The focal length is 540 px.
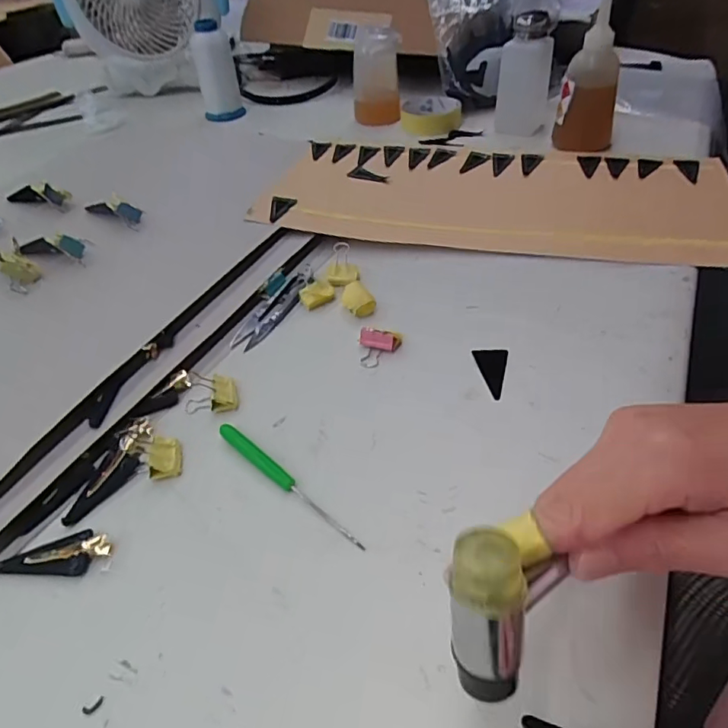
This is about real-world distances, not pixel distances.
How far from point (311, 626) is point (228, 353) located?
0.220 metres

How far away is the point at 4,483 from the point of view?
0.310m

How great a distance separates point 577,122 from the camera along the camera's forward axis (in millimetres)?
631

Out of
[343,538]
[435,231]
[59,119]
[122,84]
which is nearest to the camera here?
[343,538]

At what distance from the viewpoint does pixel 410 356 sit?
0.385 meters

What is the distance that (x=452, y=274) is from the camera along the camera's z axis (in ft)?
1.494

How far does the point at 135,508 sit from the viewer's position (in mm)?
307

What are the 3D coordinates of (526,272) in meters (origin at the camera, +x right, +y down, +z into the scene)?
(0.137, -0.077, 0.455)

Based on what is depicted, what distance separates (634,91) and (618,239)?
1.519 ft

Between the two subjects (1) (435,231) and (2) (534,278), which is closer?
(2) (534,278)

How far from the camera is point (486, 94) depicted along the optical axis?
741 mm

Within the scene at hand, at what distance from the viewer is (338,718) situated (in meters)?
0.221

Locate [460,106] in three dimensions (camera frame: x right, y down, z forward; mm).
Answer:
(133, -354, 742)

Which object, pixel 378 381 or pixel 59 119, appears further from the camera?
pixel 59 119

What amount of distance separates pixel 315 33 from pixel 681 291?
675mm

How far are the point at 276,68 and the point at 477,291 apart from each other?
73.2 centimetres

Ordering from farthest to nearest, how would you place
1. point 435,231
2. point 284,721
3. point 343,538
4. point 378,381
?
point 435,231 > point 378,381 > point 343,538 > point 284,721

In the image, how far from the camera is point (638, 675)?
0.725 feet

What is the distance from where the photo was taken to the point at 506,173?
1.906ft

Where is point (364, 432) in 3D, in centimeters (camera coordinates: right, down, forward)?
(0.0, 4.3, 33.5)

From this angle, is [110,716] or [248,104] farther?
[248,104]

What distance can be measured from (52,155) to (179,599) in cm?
77.4

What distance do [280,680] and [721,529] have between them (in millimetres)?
186
